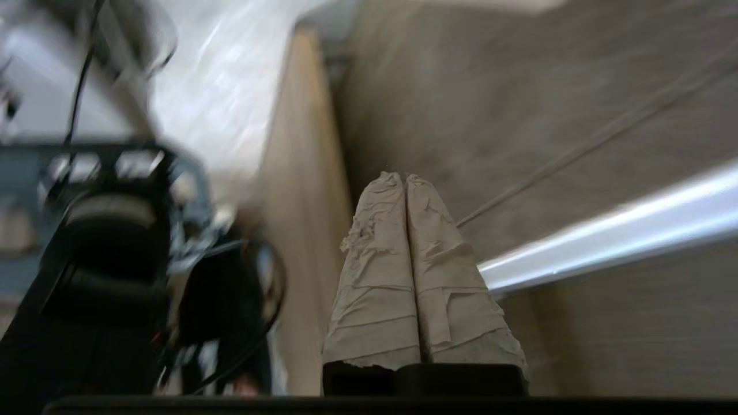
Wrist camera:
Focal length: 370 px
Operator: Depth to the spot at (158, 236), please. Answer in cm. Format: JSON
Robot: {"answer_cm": 30.0}
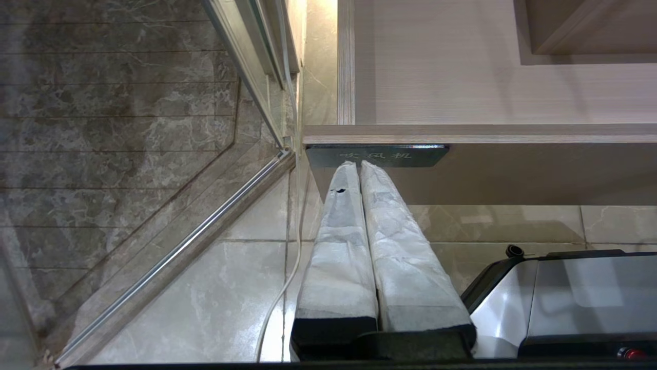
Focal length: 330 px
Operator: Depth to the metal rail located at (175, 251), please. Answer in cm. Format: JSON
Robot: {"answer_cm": 56.1}
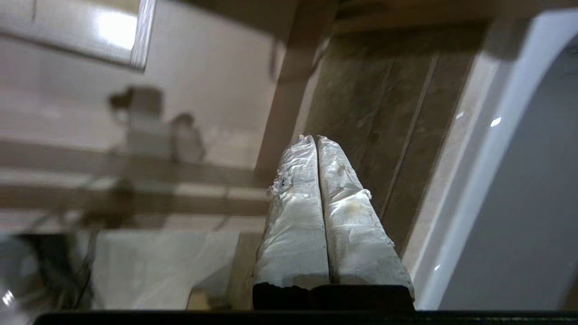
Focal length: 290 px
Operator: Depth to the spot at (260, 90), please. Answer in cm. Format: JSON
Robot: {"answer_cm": 51.1}
